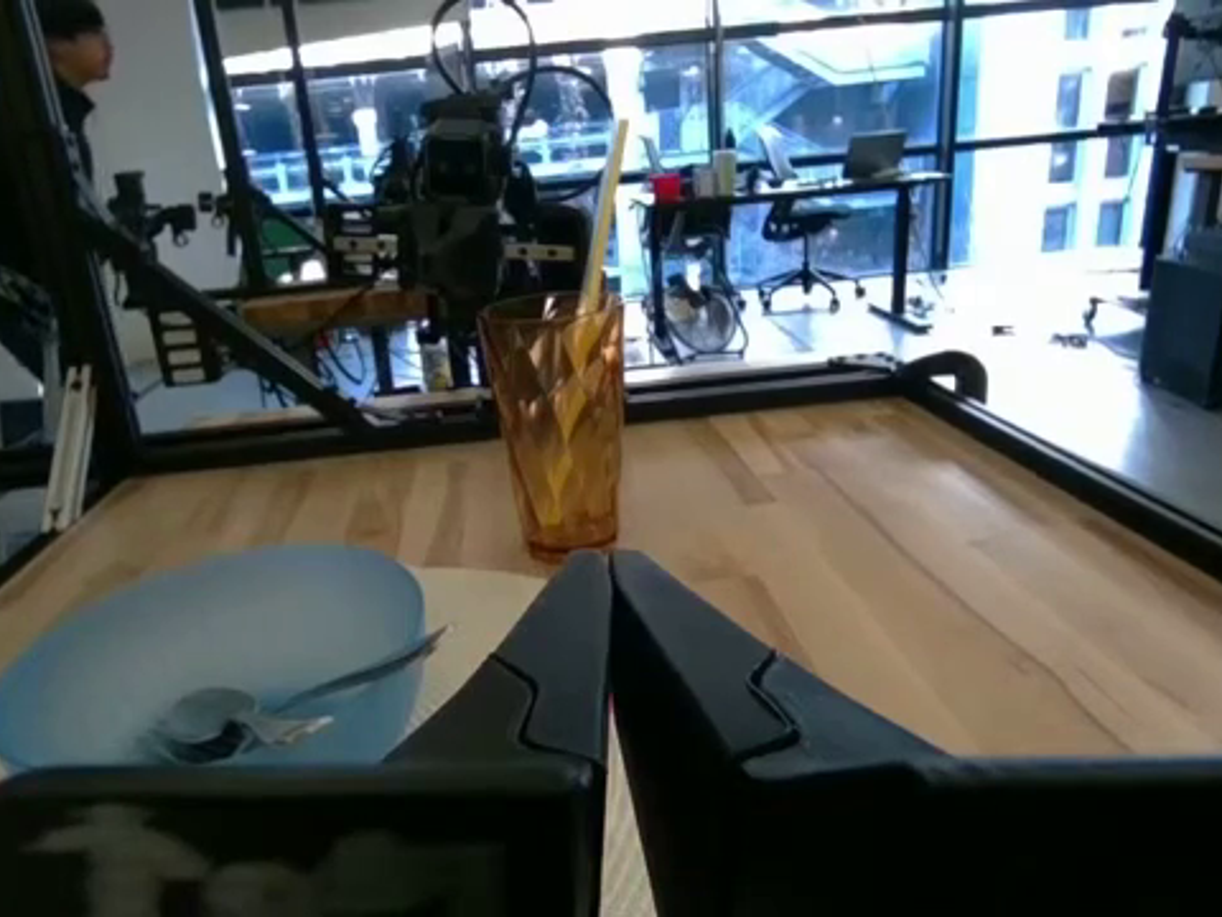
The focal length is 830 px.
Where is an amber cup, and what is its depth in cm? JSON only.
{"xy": [556, 355], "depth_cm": 46.9}
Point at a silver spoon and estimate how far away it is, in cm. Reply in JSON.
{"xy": [217, 724], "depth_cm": 37.7}
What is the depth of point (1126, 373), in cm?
335.5
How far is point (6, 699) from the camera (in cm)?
31.7
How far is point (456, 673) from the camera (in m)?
0.419
